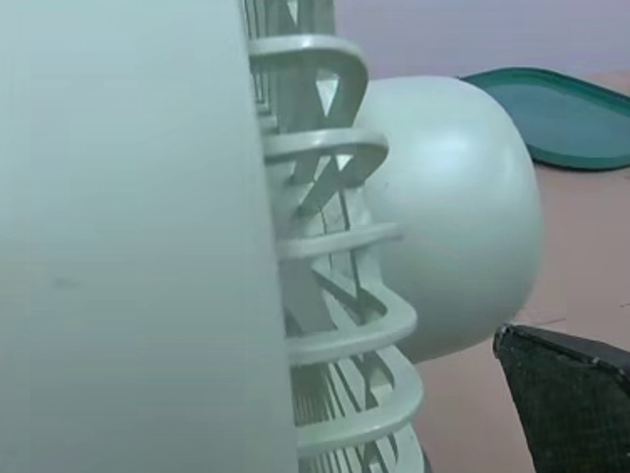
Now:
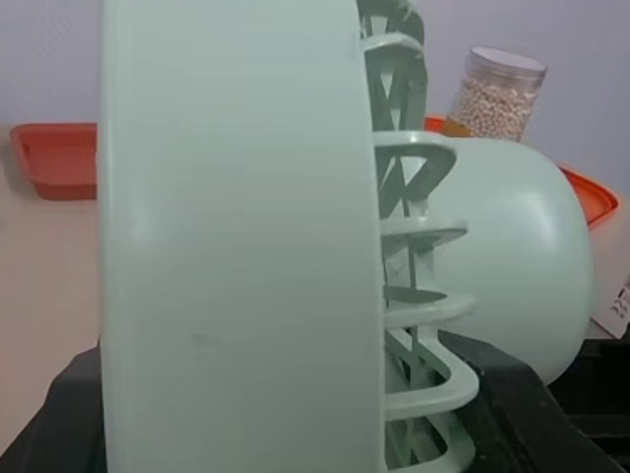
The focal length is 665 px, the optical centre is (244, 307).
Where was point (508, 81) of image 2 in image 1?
out of view
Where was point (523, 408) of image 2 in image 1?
on the gripper
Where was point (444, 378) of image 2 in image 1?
on the gripper
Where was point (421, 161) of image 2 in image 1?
on the gripper
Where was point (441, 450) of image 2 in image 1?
on the gripper
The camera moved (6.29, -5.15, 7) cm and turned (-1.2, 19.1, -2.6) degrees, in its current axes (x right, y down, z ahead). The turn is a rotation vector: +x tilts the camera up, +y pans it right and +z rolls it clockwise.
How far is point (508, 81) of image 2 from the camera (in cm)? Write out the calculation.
In image 1: out of view, so can't triangulate
Depth ≈ 46.5 cm
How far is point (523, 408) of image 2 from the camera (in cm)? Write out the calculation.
In image 1: it moves with the camera, so can't triangulate
Depth ≈ 6.8 cm
